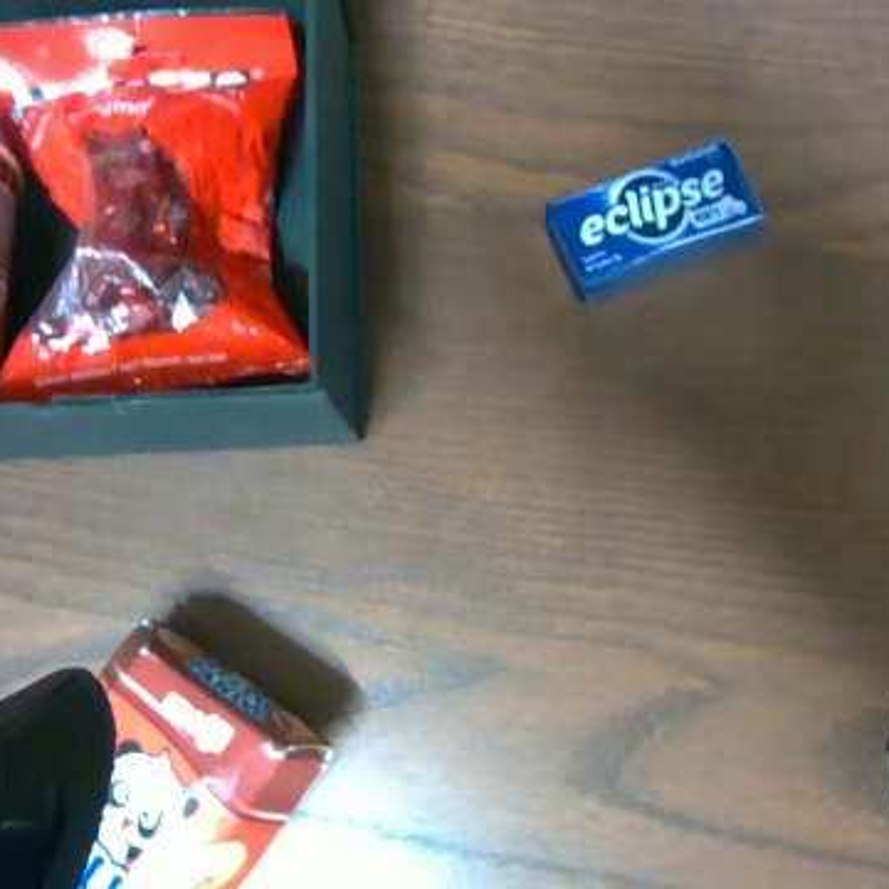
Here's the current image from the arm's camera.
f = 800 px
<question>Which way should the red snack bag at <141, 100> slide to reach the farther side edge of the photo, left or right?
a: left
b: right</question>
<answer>b: right</answer>
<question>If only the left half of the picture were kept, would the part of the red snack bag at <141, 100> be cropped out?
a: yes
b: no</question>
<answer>b: no</answer>
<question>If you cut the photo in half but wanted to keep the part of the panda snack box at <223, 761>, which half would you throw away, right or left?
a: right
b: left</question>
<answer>a: right</answer>
